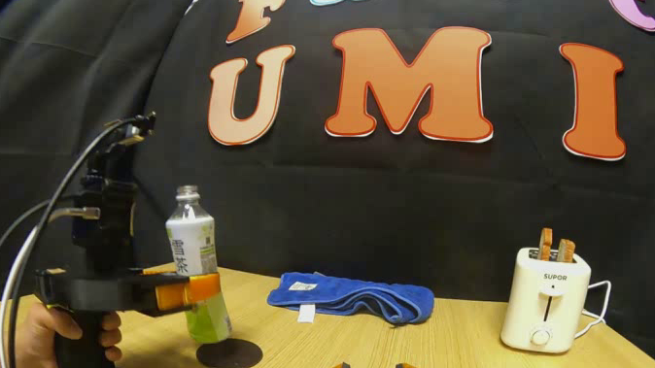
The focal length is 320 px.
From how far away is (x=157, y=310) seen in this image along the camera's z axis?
0.24m

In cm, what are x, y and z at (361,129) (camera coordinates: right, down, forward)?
(7.7, -14.4, 70.8)

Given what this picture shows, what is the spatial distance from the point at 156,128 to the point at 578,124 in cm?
126.7

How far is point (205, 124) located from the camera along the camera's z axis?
91.7 centimetres

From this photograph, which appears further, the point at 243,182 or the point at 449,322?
the point at 243,182

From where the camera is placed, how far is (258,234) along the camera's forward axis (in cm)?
81.7

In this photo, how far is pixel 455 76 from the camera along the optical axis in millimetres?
616

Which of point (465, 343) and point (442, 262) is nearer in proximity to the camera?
point (465, 343)

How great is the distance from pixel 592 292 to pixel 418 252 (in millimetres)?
426

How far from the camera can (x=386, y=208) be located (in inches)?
26.75

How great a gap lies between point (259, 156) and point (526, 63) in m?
0.70

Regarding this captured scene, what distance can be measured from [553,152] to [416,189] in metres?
0.31

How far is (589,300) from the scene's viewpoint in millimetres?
453

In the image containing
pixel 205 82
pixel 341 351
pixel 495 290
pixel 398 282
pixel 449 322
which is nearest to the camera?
pixel 341 351

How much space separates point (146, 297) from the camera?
0.769ft

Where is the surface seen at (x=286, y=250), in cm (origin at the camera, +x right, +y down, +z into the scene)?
(-10.9, 19.0, 78.3)

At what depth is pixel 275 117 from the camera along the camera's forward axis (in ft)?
2.65

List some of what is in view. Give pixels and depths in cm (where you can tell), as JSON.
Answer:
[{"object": "coaster", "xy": [227, 352], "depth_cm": 38.1}, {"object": "bottle", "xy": [193, 240]}]
